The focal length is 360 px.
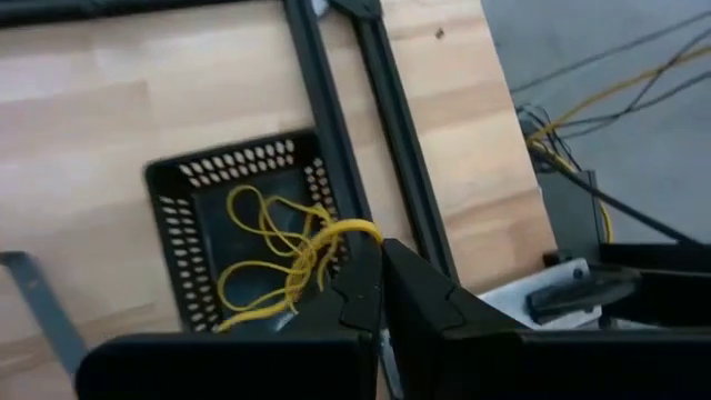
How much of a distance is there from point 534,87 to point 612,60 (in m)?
0.313

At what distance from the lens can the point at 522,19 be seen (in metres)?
1.163

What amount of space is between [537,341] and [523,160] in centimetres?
33.2

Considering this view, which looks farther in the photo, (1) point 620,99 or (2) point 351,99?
(1) point 620,99

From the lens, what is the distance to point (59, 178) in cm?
25.7

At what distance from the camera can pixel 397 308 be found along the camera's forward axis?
0.285 ft

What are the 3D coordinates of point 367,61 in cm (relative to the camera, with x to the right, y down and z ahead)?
(1.2, -11.5, 30.6)

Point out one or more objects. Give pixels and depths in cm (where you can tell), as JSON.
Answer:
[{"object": "black bin", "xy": [178, 222], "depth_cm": 23.8}, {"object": "yellow-orange rubber band", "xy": [353, 223]}]

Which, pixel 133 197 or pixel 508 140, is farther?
pixel 508 140

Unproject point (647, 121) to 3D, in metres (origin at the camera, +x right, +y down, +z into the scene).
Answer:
(0.948, -0.245, 1.157)

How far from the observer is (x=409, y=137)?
11.52 inches

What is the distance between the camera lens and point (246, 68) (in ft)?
0.958

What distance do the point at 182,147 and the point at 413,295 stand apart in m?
0.253

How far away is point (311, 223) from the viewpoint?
28.1cm

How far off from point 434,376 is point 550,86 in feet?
4.302

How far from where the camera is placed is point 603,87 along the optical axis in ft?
3.879

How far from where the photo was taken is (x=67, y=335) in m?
0.244

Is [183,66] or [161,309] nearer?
[161,309]
